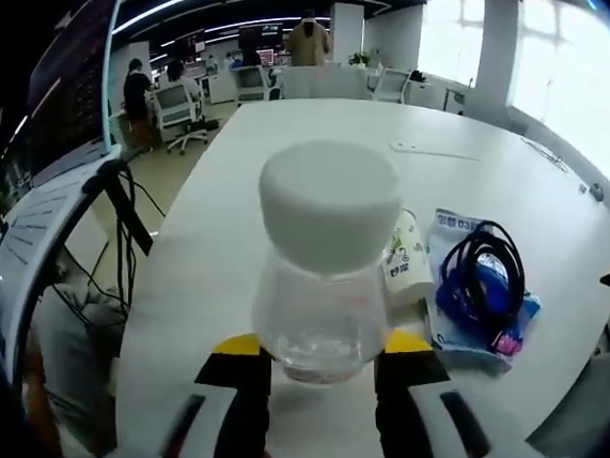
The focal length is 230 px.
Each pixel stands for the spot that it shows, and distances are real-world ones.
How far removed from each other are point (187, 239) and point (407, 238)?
26.4 centimetres

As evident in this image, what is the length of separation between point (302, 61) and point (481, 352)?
2.759 m

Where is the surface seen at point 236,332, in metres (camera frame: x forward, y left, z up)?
(0.185, 0.064, -0.093)

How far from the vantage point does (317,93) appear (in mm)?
975

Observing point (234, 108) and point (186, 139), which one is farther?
point (234, 108)

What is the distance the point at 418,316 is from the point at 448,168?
376 millimetres

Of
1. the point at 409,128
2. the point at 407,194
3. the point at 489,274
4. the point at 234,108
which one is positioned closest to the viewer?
the point at 489,274

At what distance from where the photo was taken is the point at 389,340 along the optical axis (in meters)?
0.089

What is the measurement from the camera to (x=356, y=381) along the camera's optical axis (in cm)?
14.9

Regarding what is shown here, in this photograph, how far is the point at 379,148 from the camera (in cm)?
46.8

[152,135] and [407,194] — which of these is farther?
[152,135]

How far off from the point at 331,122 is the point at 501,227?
1.803 feet

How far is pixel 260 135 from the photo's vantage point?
0.536 meters

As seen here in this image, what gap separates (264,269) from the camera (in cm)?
23.8

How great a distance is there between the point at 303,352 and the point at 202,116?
10.179 feet

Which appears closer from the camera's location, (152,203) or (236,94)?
(152,203)

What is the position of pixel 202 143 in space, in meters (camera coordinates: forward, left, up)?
(2.548, 1.332, 1.087)

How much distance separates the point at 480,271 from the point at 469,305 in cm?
4.1

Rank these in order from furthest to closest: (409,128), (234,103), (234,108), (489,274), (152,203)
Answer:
(234,103) > (234,108) > (152,203) > (409,128) > (489,274)

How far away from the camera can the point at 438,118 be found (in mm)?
784

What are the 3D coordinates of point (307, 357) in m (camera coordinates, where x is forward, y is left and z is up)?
(0.069, 0.000, -0.044)

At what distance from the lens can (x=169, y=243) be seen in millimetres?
270

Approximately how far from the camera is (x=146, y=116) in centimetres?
227.5
